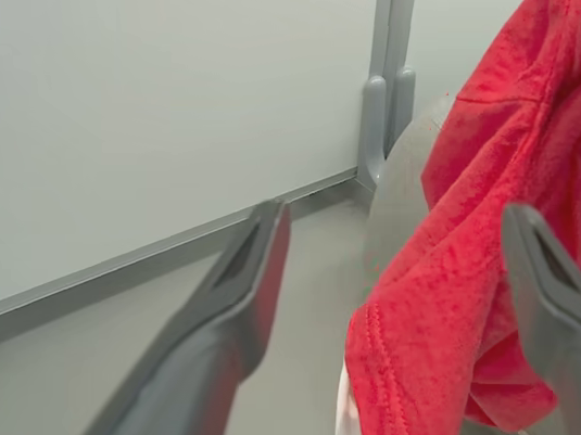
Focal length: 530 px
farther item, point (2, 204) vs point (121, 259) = point (121, 259)
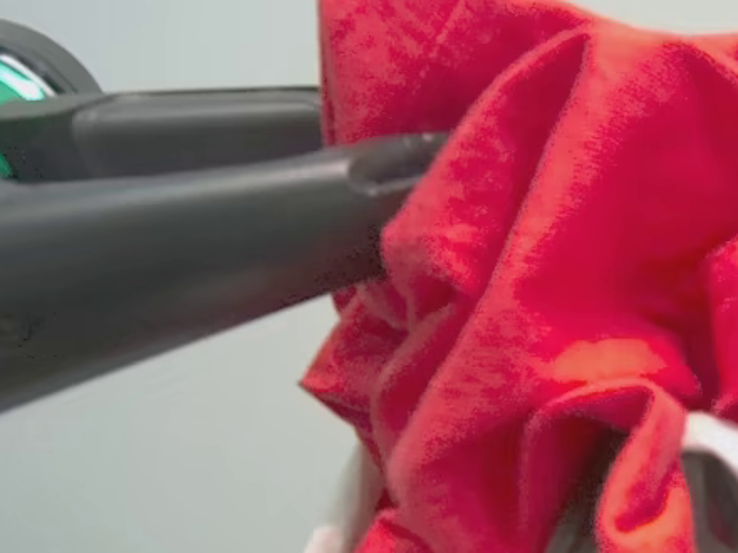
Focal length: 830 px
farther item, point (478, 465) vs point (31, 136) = point (31, 136)
